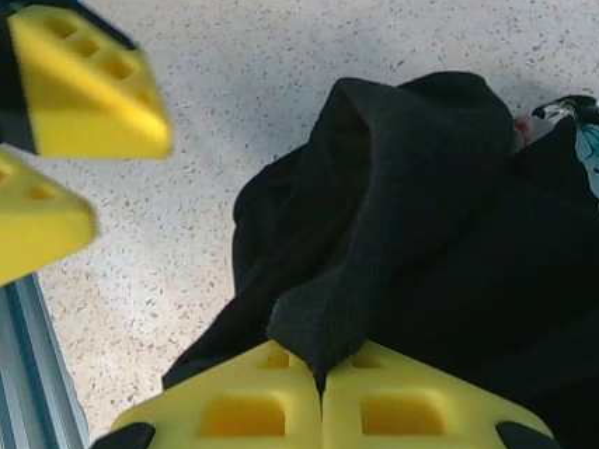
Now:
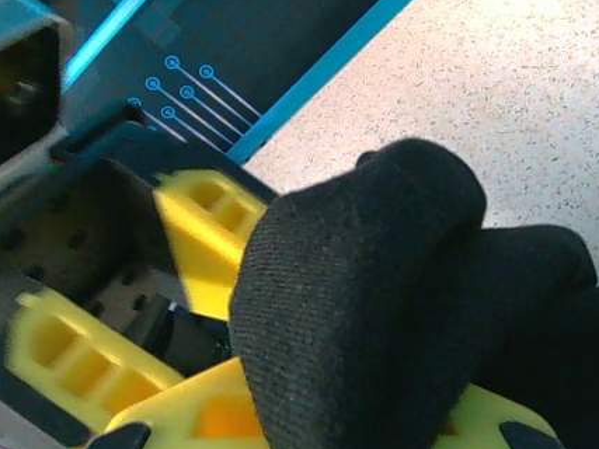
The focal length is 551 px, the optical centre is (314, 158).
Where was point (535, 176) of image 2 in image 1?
[272, 63]
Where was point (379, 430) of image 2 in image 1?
on the gripper
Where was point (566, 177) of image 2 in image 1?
[296, 63]
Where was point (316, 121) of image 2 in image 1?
hidden
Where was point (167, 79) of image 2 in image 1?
out of view
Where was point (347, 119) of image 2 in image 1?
hidden
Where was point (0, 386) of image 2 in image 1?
moved
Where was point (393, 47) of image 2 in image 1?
out of view
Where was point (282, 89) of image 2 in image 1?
hidden
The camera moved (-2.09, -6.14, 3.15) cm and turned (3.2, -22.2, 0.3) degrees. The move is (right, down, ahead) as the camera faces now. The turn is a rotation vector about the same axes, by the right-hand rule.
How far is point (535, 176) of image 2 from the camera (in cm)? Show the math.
Same point in image 1: (272, 63)
Lens distortion: small
With the camera's turn undone = (272, 63) rotated by (-3.2, 22.2, -0.3) degrees = (490, 91)
Shift in y = 91 - 176 = -85 px
Pixels from centre = 91 - 158 = -67 px
Depth = (focal length × move down - pixels from centre × move ahead) / shift = (551 × (-6.14) - (-67) × 3.15) / (-85) = (-3383.14 - (-211.05)) / (-85) = -3172.09 / (-85) = 37.3 cm
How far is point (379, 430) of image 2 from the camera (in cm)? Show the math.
Same point in image 1: it moves with the camera, so can't triangulate
Depth by eye ≈ 6.2 cm
